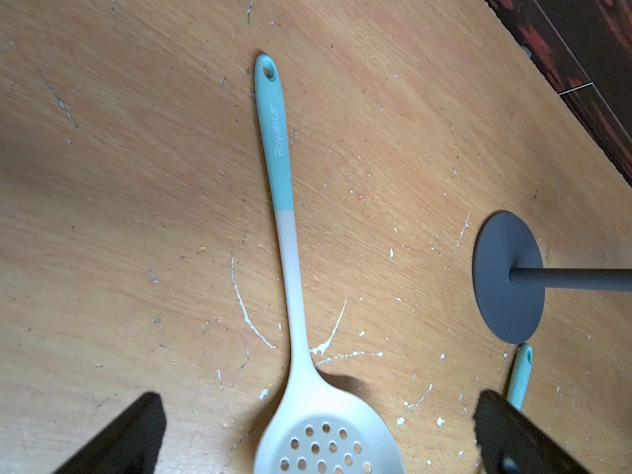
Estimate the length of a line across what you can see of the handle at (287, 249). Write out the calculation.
Physical size ≈ 21.3 cm
Edges: (264, 54), (302, 372)
Size in pixels = √((302 - 264)² + (372 - 54)²) = 320 px
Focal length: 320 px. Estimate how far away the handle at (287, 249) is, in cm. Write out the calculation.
Depth = focal length × physical size / size in pixels = 320 × 21.3 / 320 = 21.3 cm
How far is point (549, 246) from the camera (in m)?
0.422
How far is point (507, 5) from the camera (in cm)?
41.5
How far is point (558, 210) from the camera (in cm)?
44.5
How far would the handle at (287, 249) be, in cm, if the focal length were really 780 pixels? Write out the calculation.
Depth = focal length × physical size / size in pixels = 780 × 21.3 / 320 = 51.9 cm
